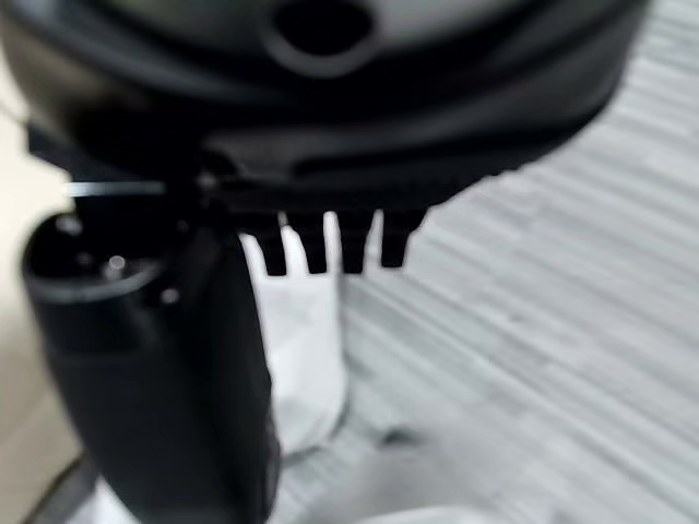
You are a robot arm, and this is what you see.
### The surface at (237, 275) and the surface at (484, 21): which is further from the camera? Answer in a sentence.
I think the surface at (237, 275).

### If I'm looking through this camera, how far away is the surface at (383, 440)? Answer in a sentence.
Its depth is about 21 inches.

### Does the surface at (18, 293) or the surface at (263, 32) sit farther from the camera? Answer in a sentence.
The surface at (18, 293) lies farther out.

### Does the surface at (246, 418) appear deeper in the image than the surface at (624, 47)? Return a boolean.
true

